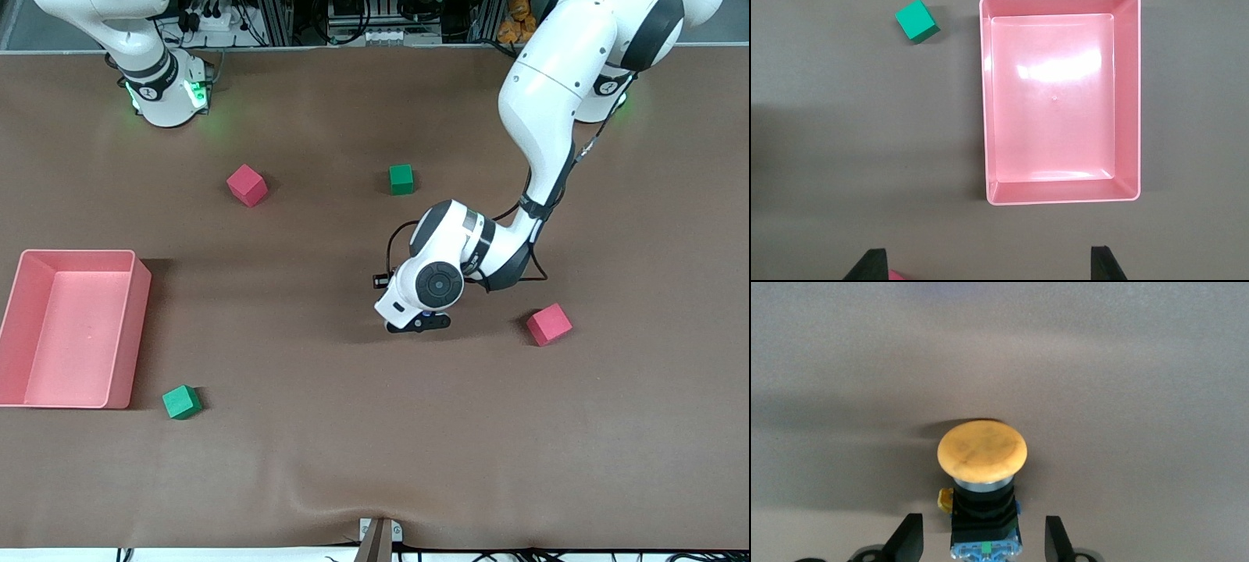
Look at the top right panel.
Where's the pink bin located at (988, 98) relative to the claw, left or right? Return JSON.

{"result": "left"}

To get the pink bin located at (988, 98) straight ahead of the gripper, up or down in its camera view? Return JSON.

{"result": "up"}

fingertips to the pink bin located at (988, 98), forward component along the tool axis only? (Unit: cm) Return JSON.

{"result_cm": 42.6}

